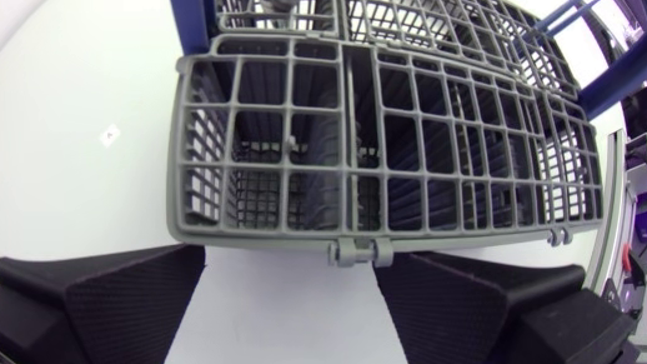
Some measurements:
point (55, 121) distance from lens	7.2in
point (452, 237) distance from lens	3.4in
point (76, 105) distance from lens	7.5in
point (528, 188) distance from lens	3.8in
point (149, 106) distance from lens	7.9in
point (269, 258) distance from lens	7.5in
